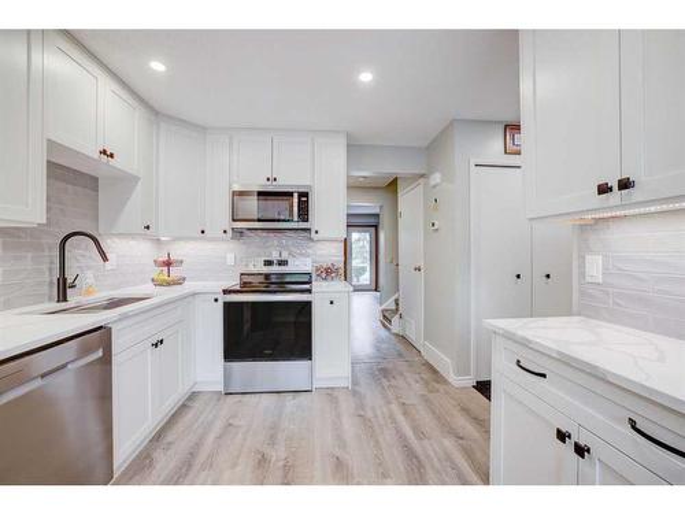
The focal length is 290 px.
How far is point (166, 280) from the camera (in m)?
2.61
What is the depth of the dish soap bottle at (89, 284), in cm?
202.1
